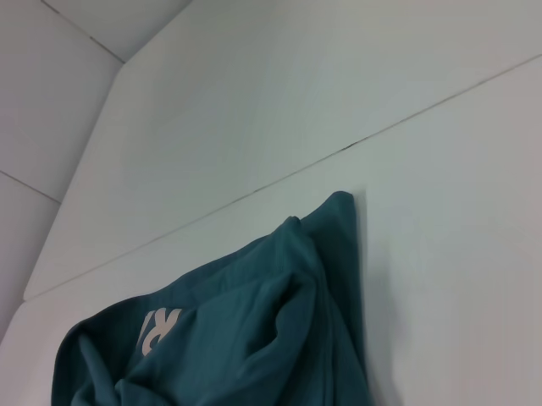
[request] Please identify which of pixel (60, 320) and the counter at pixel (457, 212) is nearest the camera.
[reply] counter at pixel (457, 212)
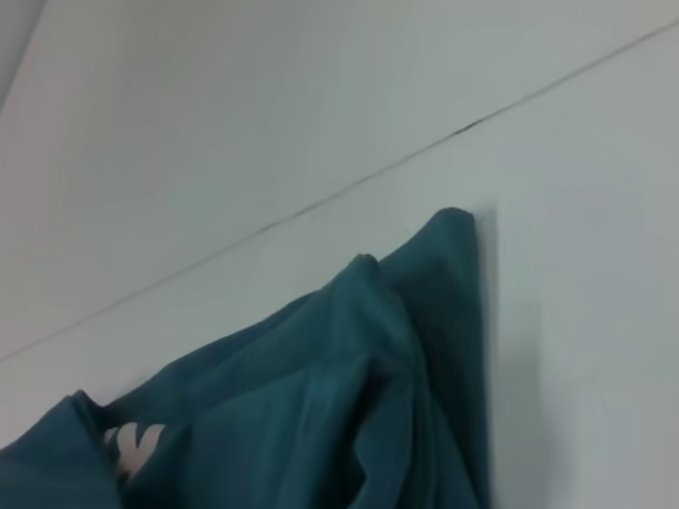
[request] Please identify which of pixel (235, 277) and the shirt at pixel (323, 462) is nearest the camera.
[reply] shirt at pixel (323, 462)
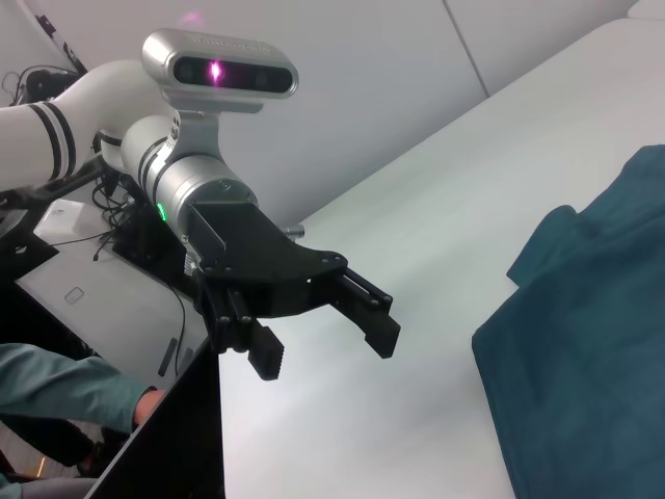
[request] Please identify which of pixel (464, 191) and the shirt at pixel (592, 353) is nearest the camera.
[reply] shirt at pixel (592, 353)
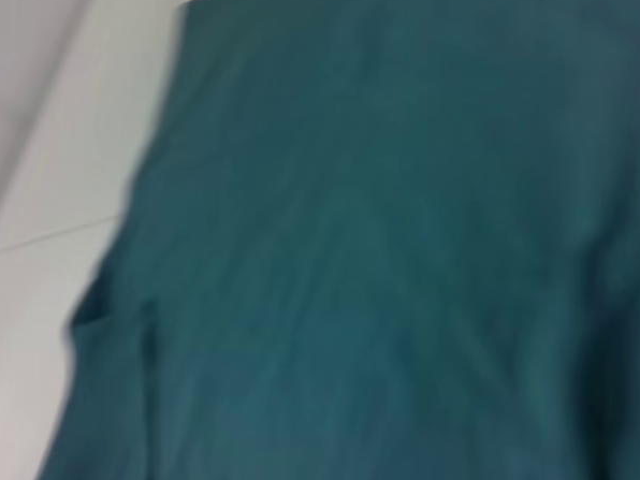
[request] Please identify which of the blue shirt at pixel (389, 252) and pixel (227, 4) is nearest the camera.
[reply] blue shirt at pixel (389, 252)
